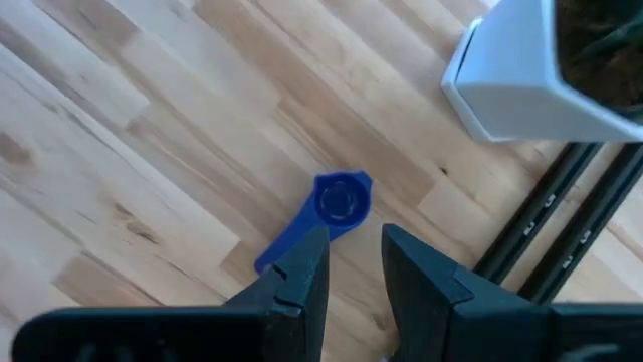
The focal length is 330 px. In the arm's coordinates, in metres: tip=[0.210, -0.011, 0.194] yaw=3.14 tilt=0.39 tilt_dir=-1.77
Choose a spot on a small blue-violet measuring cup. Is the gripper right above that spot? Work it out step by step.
Small blue-violet measuring cup: pixel (337, 201)
Where the gripper would land: (322, 206)
Gap right in the picture ~ 0.014 m
Gap up in the picture ~ 0.005 m
Picture right, in the arm's axes = (cos(yaw), sin(yaw)) = (cos(3.14), sin(3.14)) = (-1.000, 0.002)
Picture up, in the arm's axes = (-sin(yaw), cos(yaw)) = (-0.002, -1.000)
Move = gap right * picture right + gap up * picture up = 0.014 * (-1.000, 0.002) + 0.005 * (-0.002, -1.000) = (-0.014, -0.005) m
New position = tip + move = (0.210, -0.011) + (-0.014, -0.005) = (0.196, -0.016) m
Distance to move = sqrt((-0.014)**2 + (-0.005)**2) = 0.015 m
Lined up (within 0.02 m)? 0.015 < 0.02, so yes
